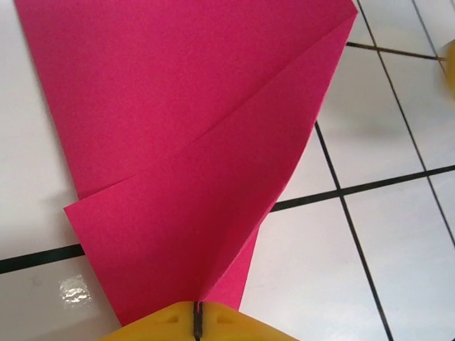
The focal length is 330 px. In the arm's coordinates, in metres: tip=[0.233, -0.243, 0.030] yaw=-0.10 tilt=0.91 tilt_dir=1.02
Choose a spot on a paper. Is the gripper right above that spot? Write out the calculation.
Paper: pixel (184, 102)
Going straight down, the gripper lands at: (164, 318)
Error right in the image: about 0.004 m
Error up in the image: about 0.085 m
Image right, in the arm's axes = (cos(yaw), sin(yaw)) = (cos(-0.10), sin(-0.10)) = (0.995, -0.100)
Image up, in the arm's axes = (-sin(yaw), cos(yaw)) = (0.100, 0.995)
Move = error right * image right + error up * image up = 0.004 * (0.995, -0.100) + 0.085 * (0.100, 0.995) = (0.012, 0.084) m
New position = tip + move = (0.233, -0.243) + (0.012, 0.084) = (0.245, -0.159) m
Distance to move = sqrt(0.012^2 + 0.084^2) = 0.085 m
Lined up (within 0.02 m)? 0.085 >= 0.02, so no
